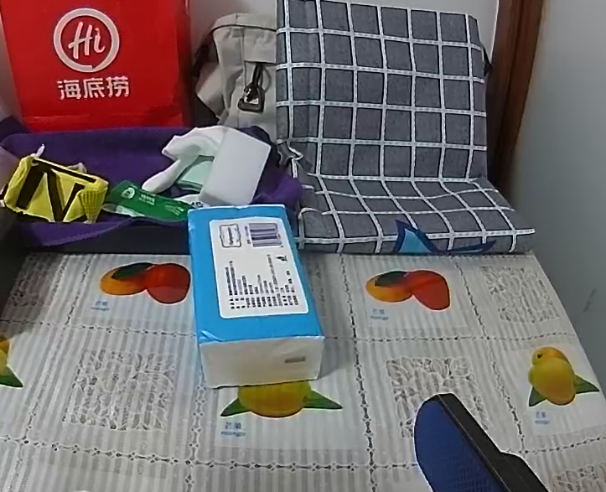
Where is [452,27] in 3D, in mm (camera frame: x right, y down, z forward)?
(199, -271, 595)

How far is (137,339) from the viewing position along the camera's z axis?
1.332 feet

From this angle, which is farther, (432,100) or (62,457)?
(432,100)

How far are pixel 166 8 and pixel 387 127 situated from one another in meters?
0.298

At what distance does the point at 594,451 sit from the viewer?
1.154 feet

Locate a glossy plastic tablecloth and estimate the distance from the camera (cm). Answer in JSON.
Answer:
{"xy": [153, 431], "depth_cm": 33.8}

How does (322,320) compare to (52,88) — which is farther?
(52,88)

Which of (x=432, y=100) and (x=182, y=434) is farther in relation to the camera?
(x=432, y=100)

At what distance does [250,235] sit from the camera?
43.1 centimetres

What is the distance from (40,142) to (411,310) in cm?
49.9

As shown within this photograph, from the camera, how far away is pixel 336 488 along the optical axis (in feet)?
1.052

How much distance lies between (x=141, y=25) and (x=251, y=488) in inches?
20.28

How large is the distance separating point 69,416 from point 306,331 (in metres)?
0.183

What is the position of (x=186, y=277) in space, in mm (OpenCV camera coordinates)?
(-107, 29, 470)

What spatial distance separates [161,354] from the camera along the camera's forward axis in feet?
1.304

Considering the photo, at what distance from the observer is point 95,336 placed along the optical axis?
40.2 cm

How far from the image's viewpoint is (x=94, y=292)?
1.441 ft

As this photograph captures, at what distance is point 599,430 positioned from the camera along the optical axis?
1.208 ft
